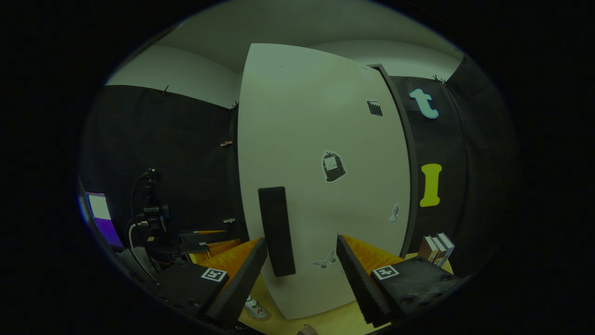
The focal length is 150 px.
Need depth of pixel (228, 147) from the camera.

Around 113.9 cm

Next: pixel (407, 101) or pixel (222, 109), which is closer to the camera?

Pixel (407, 101)

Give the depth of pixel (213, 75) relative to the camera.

Around 126.6 cm

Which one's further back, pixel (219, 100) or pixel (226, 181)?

Pixel (219, 100)

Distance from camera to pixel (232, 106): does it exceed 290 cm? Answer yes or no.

No

